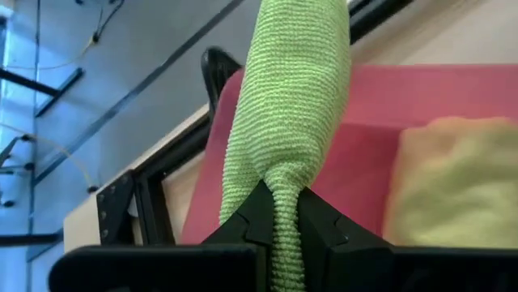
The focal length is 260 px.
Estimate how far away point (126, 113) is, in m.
1.724
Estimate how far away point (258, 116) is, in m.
0.098
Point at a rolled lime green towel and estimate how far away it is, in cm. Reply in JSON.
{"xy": [292, 105], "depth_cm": 9.6}
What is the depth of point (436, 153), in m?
0.143
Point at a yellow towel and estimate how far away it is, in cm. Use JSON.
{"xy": [453, 186], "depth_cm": 13.0}
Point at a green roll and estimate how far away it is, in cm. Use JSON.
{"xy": [285, 215], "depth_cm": 8.2}
